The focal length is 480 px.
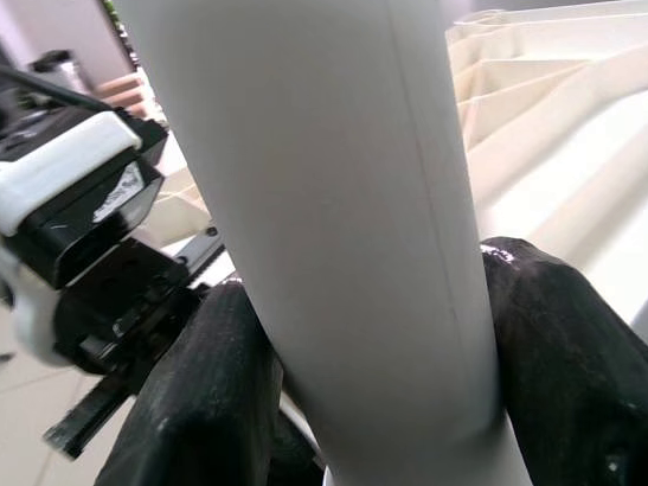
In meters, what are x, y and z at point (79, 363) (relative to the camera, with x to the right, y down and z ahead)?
(-0.091, 0.045, 0.184)

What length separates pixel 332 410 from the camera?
0.229ft

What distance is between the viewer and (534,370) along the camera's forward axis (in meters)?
0.066

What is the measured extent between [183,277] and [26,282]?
5.1cm

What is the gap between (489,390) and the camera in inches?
2.88

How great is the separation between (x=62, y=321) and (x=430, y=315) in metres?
0.156

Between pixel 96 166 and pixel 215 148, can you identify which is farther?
pixel 96 166

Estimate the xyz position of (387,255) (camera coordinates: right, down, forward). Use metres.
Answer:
(0.008, 0.001, 0.060)

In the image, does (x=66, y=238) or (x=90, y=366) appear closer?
(x=66, y=238)

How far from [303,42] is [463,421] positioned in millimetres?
55

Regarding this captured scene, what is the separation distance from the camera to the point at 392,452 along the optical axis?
70 millimetres

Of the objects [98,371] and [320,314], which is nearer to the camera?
[320,314]

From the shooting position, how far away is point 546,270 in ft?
0.225

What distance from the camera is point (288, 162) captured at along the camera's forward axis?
55 mm

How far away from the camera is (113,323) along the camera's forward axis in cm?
16.8

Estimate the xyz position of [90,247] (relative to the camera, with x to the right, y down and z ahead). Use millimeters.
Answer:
(-71, 1, 149)

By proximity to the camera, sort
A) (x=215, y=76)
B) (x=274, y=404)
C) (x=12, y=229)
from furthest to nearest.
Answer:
(x=12, y=229) > (x=274, y=404) > (x=215, y=76)

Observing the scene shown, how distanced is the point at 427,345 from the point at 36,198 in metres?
0.112

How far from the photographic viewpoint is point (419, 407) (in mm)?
66

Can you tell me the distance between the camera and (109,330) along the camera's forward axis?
0.549 feet

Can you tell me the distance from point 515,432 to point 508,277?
0.025 m

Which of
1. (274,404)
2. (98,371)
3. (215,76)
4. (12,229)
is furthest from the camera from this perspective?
(98,371)
